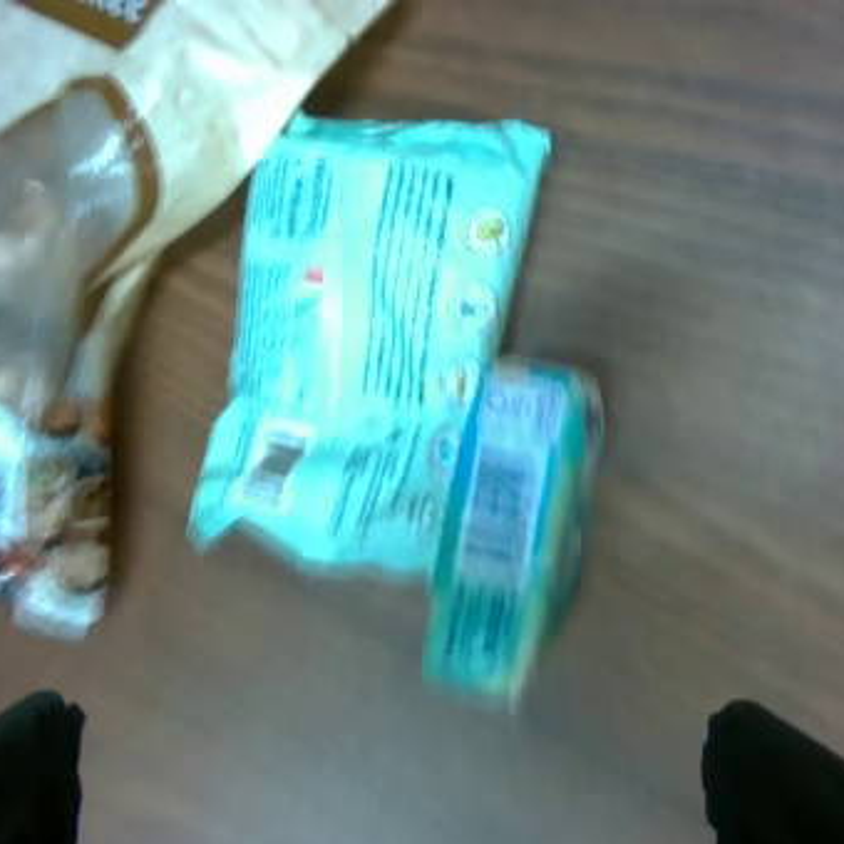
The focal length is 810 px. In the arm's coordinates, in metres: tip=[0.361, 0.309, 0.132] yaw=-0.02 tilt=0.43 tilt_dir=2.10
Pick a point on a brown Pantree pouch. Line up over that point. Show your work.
Brown Pantree pouch: at (88, 112)
Where the gripper would land: (506, 579)
Error right in the image ≈ -0.114 m
Error up in the image ≈ 0.114 m
Image right, in the arm's axes = (cos(yaw), sin(yaw)) = (cos(-0.02), sin(-0.02)) = (1.000, -0.020)
Image up, in the arm's axes = (-sin(yaw), cos(yaw)) = (0.020, 1.000)
Move = error right × image right + error up × image up = -0.114 × (1.000, -0.020) + 0.114 × (0.020, 1.000) = (-0.112, 0.116) m
Target = tip + move = (0.361, 0.309) + (-0.112, 0.116) = (0.249, 0.425) m
Distance to move = √((-0.112)² + 0.116²) = 0.161 m
Lined up before the move (within 0.02 m)? 0.161 ≥ 0.02, so no
